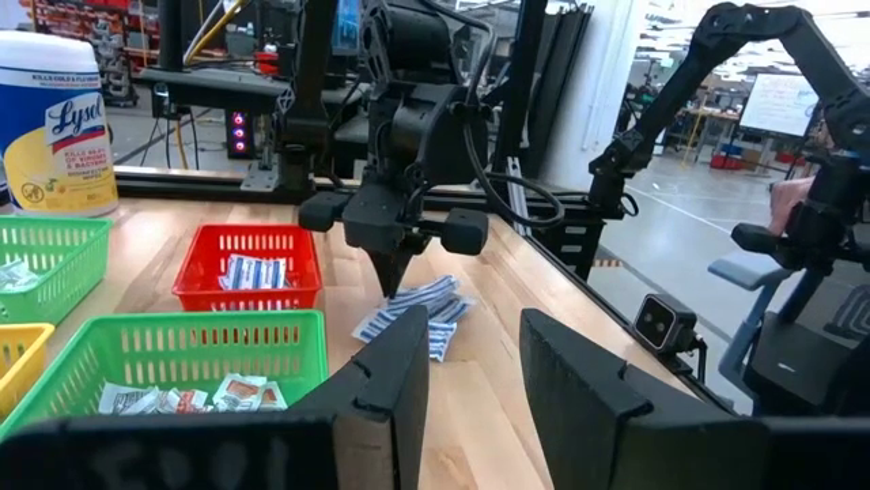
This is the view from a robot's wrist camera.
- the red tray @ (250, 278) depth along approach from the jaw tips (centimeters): 29
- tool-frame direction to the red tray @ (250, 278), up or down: down
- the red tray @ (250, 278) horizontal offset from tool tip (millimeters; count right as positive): -191
